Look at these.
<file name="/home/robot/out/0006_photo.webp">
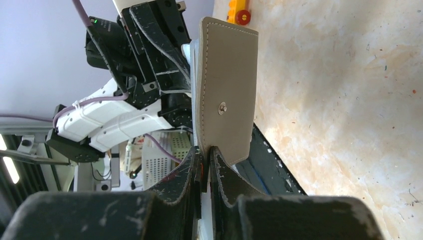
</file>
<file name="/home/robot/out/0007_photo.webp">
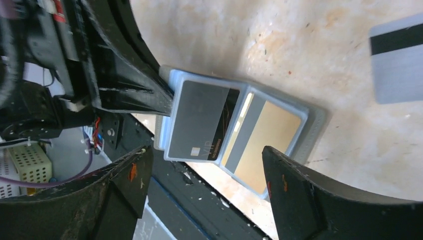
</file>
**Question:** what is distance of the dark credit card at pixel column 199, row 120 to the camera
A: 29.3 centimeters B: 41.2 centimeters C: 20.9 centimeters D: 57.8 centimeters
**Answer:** C

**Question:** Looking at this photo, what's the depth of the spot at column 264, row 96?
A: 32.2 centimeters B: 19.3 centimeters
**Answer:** B

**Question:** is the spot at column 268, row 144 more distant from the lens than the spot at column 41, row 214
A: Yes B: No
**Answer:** A

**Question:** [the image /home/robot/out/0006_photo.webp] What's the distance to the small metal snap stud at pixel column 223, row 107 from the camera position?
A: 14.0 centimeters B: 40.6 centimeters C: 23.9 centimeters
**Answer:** A

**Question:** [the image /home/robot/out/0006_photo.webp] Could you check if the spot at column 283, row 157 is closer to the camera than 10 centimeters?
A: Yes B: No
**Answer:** B

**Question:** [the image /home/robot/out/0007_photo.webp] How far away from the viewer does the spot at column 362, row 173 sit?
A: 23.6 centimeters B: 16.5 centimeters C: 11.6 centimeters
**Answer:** B

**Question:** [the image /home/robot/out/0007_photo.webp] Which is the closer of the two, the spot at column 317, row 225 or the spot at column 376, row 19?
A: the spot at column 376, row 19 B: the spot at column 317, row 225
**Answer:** B

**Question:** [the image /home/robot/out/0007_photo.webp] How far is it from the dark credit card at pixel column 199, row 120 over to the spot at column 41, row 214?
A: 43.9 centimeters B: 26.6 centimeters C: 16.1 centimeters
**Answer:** C

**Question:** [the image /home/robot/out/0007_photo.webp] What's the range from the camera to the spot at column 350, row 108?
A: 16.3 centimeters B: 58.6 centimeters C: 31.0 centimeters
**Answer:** A

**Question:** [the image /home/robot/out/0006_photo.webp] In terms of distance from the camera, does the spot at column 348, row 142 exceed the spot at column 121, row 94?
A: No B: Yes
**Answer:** A

